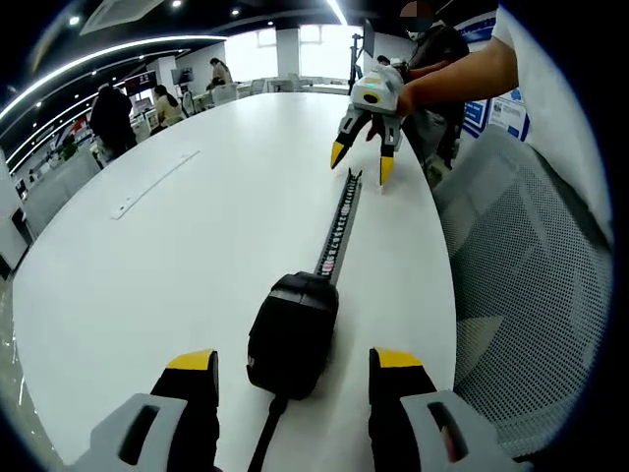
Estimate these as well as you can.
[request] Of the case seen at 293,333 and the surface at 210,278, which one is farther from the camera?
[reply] The surface at 210,278, I'd say.
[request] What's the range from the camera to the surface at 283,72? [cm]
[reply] Its depth is about 372.5 centimeters.
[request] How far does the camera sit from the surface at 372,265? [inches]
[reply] Looks like 9.0 inches.
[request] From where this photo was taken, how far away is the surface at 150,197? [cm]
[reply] Around 33.3 centimeters.
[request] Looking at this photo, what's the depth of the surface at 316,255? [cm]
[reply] That's 23.8 centimeters.
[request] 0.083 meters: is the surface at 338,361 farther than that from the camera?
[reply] yes
